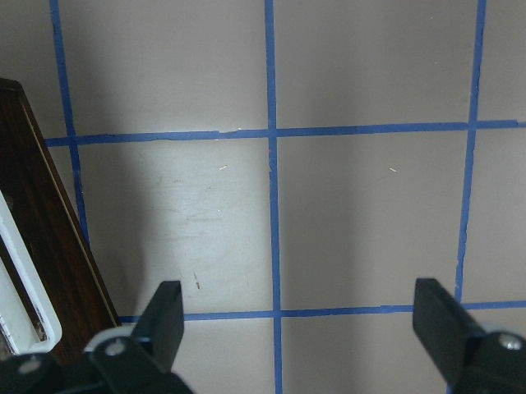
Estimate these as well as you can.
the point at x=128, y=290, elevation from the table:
0.000m
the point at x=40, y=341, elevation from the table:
0.149m
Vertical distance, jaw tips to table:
0.309m
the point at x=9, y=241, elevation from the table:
0.161m
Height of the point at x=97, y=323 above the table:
0.048m
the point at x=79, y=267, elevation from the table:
0.038m
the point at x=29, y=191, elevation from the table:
0.064m
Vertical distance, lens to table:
0.456m
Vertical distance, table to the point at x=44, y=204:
0.048m
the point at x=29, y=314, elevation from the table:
0.145m
